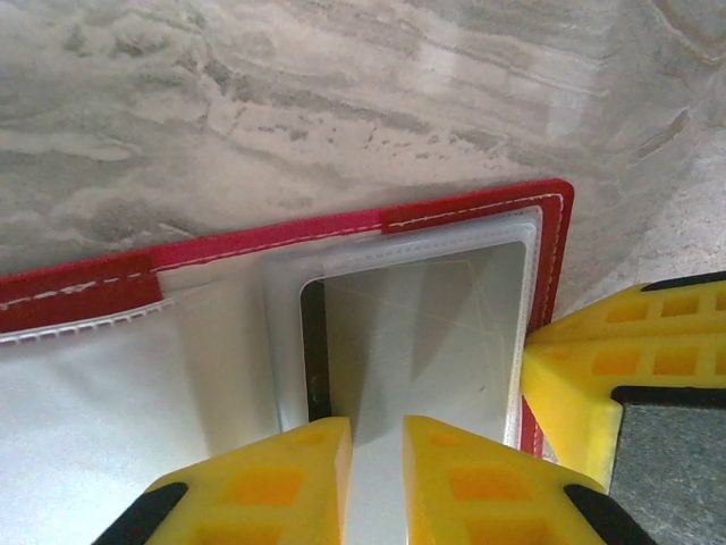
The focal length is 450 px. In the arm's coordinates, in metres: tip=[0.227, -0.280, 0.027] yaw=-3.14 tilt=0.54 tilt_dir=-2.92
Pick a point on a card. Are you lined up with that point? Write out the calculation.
Card: pixel (420, 341)
Where the gripper would land: (363, 427)
Offset right in the picture: about 0.014 m
Offset up in the picture: about 0.018 m
Picture right, in the arm's axes = (cos(yaw), sin(yaw)) = (cos(-3.14), sin(-3.14)) = (-1.000, -0.002)
Picture up, in the arm's axes = (-sin(yaw), cos(yaw)) = (0.002, -1.000)
Move = offset right * picture right + offset up * picture up = 0.014 * (-1.000, -0.002) + 0.018 * (0.002, -1.000) = (-0.014, -0.018) m
New position = tip + move = (0.227, -0.280) + (-0.014, -0.018) = (0.213, -0.298) m
Distance to move = sqrt((-0.014)^2 + (-0.018)^2) = 0.023 m
Lined up (within 0.02 m)? 0.023 >= 0.02, so no
